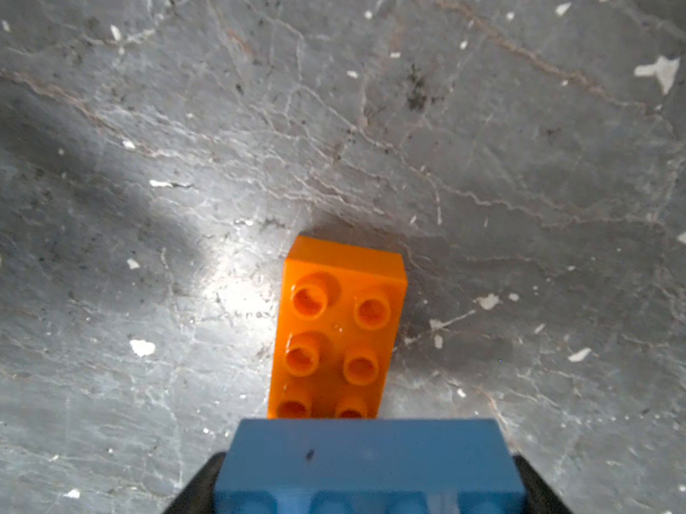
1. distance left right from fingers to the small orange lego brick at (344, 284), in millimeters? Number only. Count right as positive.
-8
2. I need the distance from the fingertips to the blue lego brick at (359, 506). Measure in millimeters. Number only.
19
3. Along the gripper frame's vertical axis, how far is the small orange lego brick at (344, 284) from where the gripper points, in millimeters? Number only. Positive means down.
-38
